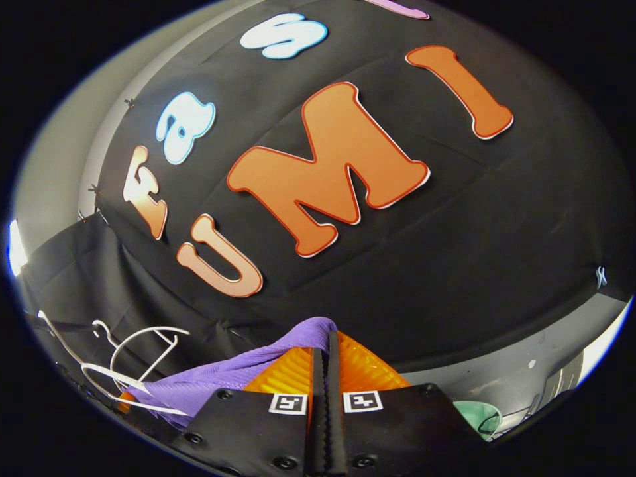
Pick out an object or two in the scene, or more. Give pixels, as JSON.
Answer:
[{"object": "purple garment", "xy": [207, 381]}]

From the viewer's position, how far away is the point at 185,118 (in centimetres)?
41.4

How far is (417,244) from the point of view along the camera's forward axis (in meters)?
0.473

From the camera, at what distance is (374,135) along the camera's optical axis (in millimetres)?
374

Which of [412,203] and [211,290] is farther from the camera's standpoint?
[211,290]

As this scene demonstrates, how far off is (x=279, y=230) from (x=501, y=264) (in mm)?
648

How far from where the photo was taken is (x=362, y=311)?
2.033 feet

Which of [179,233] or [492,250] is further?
[179,233]

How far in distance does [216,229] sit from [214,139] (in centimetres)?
27.2

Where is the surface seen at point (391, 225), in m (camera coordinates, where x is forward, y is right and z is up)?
(0.460, 0.167, 0.034)

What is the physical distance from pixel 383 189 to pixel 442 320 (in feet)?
1.872

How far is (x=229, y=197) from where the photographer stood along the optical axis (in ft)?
1.575

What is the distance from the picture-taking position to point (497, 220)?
1.304ft

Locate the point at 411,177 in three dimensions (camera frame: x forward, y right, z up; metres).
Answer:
(0.399, 0.196, 0.148)

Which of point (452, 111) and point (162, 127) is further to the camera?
point (162, 127)

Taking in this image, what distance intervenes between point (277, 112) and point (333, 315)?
66.7 centimetres

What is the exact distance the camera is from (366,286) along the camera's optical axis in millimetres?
560

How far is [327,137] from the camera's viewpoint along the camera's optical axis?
15.38 inches
